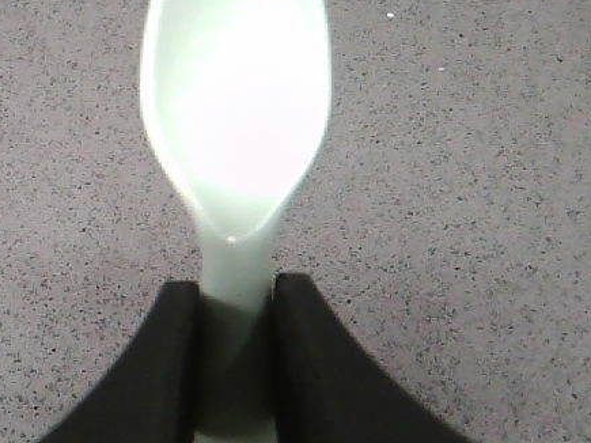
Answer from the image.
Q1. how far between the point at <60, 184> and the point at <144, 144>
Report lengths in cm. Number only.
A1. 5.7

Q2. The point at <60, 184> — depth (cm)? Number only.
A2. 40.5

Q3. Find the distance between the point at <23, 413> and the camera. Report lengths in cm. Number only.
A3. 36.1

